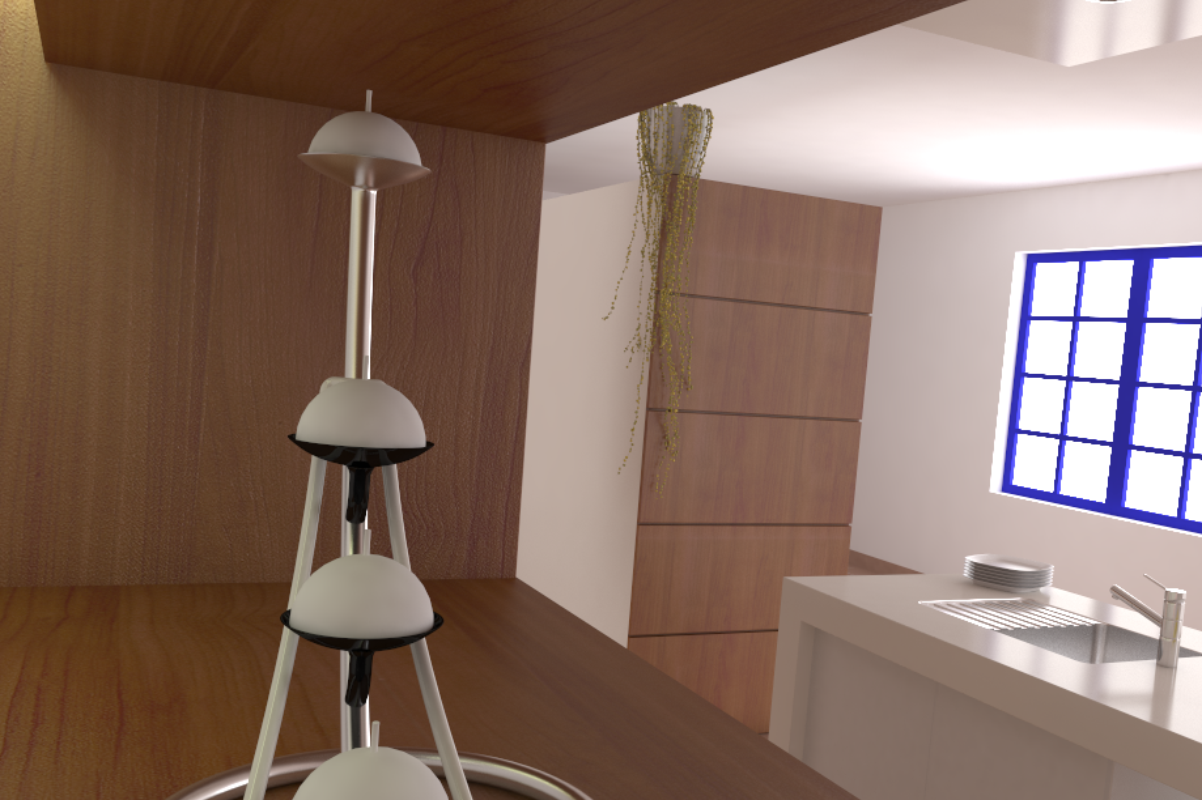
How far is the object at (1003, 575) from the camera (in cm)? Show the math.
Opposite edges: (965, 575), (1052, 576)
True size ≈ 25.9 cm
Size in the image = √((1052 - 965)² + (576 - 575)²) = 87 px
Focal length ≈ 1160 px
Distance from the camera = focal length · true size / size in the image = 1160 · 25.9 / 87 = 345.3 cm
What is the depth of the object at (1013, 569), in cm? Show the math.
Opposite edges: (964, 567), (1053, 570)
True size ≈ 26.3 cm
Size in the image = √((1053 - 964)² + (570 - 567)²) = 89 px
Distance from the camera = focal length · true size / size in the image = 1160 · 26.3 / 89 = 342.8 cm
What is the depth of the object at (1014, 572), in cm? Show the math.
Opposite edges: (964, 571), (1052, 576)
True size ≈ 26.1 cm
Size in the image = √((1052 - 964)² + (576 - 571)²) = 88 px
Distance from the camera = focal length · true size / size in the image = 1160 · 26.1 / 88 = 344.0 cm
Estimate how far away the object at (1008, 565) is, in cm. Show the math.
Opposite edges: (964, 566), (1053, 565)
True size ≈ 26.2 cm
Size in the image = √((1053 - 964)² + (566 - 565)²) = 89 px
Distance from the camera = focal length · true size / size in the image = 1160 · 26.2 / 89 = 341.5 cm
